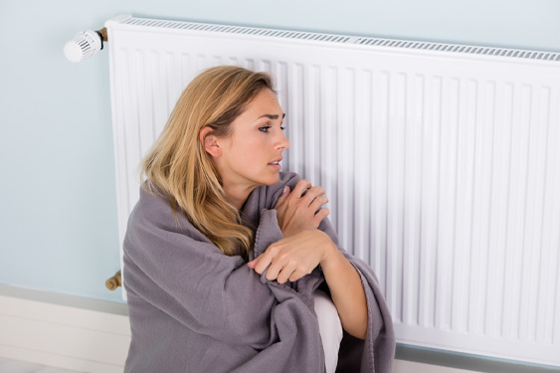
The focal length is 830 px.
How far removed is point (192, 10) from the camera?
5.75 ft

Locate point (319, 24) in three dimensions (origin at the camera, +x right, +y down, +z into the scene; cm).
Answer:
(8, -33, 168)

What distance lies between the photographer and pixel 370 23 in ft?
5.39

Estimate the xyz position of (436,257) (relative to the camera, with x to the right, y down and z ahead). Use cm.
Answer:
(32, 14, 169)

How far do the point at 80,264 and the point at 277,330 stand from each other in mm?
779

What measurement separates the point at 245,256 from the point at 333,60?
417 millimetres

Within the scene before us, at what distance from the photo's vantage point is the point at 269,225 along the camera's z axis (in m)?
1.52

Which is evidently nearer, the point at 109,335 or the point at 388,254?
the point at 388,254

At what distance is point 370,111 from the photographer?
1.64 m

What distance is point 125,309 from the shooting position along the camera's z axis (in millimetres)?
2068

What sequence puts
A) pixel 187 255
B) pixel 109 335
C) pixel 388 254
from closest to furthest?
pixel 187 255
pixel 388 254
pixel 109 335

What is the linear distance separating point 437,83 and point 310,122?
0.27 metres

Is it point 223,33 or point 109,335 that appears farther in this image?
point 109,335

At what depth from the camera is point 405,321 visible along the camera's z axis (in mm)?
1772

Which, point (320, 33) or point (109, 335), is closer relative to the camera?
point (320, 33)

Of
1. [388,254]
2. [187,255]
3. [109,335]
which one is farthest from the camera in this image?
[109,335]

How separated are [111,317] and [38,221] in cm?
30

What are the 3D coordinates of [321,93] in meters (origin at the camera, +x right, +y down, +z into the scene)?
(0.08, -0.19, 1.65)

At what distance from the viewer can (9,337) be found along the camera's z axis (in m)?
2.14

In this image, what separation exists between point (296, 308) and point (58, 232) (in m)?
0.84

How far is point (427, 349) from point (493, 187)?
478mm

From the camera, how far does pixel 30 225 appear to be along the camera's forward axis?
207 centimetres

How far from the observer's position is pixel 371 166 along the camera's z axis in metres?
1.67
